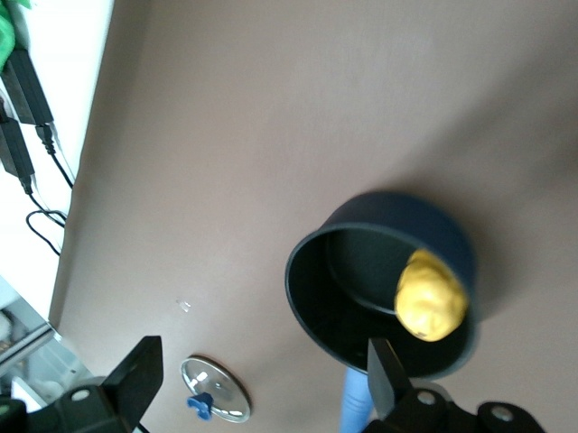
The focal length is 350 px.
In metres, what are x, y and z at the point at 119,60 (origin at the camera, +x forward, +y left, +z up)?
(0.440, 0.218, 0.200)

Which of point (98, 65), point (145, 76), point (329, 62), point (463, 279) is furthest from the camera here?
point (98, 65)

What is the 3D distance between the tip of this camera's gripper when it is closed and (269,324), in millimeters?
383

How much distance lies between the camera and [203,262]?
544mm

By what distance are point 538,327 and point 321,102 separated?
29.8 cm

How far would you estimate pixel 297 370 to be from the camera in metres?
0.552

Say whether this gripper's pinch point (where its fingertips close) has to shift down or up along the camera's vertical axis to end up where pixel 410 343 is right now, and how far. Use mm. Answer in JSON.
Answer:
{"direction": "down", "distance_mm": 65}

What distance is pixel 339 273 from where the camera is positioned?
407mm

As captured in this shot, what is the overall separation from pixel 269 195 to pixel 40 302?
93.7cm

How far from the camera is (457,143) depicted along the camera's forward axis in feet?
0.965

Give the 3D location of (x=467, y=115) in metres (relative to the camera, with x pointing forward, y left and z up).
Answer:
(0.281, -0.143, 0.084)

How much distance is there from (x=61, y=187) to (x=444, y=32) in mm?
669

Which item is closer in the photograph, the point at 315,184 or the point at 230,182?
the point at 315,184

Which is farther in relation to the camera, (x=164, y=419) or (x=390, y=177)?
(x=164, y=419)

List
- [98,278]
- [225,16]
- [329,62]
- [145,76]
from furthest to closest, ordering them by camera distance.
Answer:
[98,278], [145,76], [225,16], [329,62]

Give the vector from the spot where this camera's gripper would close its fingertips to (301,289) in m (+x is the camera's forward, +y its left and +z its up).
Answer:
(0.203, -0.021, -0.015)

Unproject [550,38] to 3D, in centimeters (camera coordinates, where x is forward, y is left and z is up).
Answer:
(23.7, -17.7, 12.3)

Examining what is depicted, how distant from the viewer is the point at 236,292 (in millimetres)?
538

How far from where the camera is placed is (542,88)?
0.251 meters

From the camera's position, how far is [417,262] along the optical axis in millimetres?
294

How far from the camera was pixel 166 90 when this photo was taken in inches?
16.71

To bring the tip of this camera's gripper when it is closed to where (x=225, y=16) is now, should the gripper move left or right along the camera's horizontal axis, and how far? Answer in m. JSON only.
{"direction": "left", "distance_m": 0.055}

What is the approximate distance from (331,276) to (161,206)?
28.9cm

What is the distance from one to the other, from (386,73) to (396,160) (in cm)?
7.7

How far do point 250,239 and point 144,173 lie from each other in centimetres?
19.6

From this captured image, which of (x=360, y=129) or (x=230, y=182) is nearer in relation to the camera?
(x=360, y=129)

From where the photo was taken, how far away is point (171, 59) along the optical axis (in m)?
0.400
